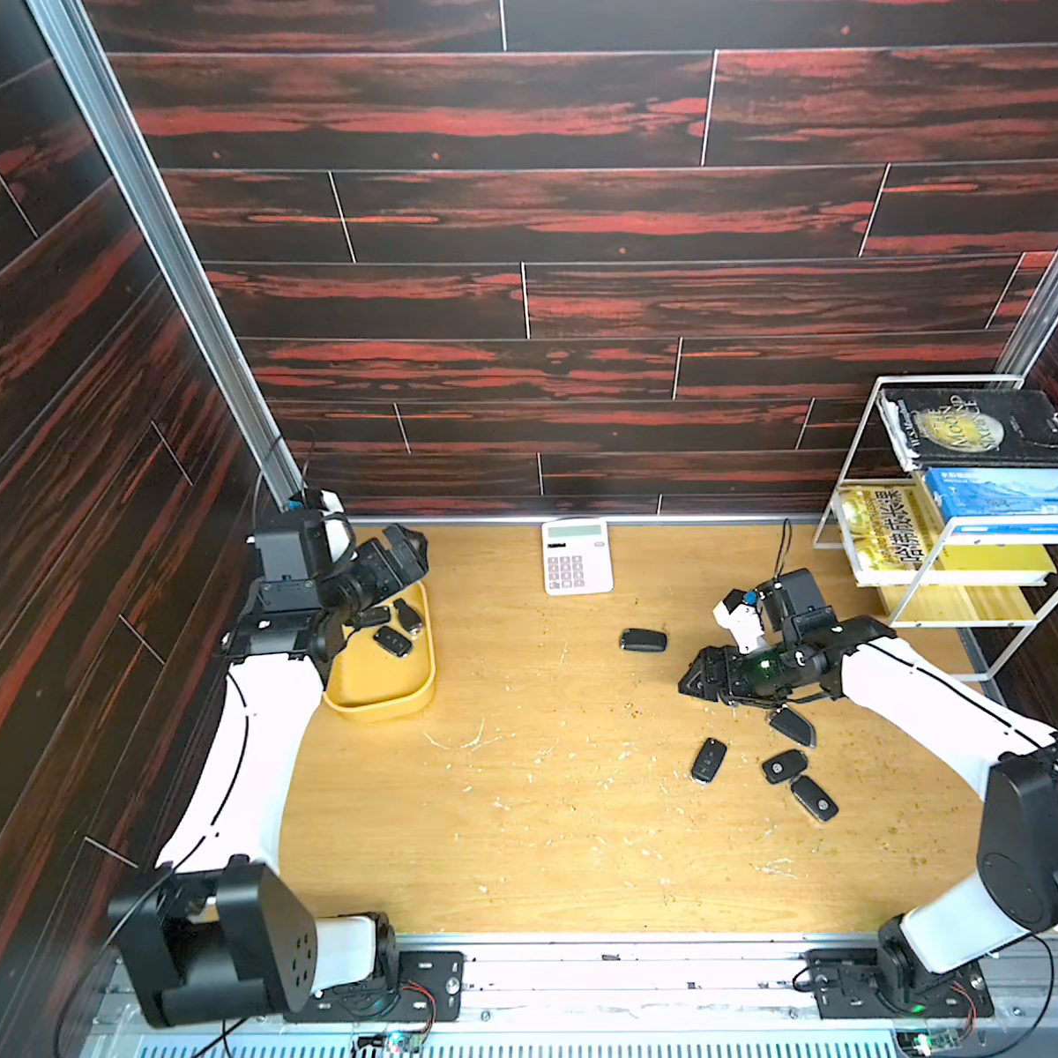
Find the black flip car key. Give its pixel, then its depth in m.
(386, 639), 1.044 m
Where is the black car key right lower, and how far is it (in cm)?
(824, 808), 87.7 cm
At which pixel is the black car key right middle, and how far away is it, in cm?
(778, 768), 91.1 cm
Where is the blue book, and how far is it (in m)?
(973, 500), 0.770 m
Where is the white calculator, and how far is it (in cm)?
(576, 552), 116.1 cm
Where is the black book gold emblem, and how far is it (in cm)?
(931, 428), 85.4 cm
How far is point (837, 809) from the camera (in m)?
0.879
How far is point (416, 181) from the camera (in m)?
0.792
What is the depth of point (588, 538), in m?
1.177
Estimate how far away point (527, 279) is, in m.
0.888
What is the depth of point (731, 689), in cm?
77.3
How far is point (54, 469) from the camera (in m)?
0.679
